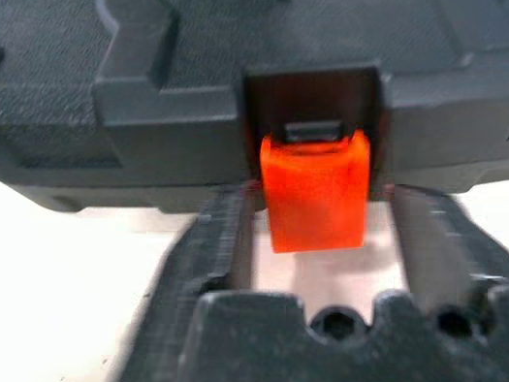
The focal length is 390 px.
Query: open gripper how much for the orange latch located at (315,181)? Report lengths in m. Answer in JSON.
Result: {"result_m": 0.027}
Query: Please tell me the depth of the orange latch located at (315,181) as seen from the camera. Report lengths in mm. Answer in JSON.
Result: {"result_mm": 101}
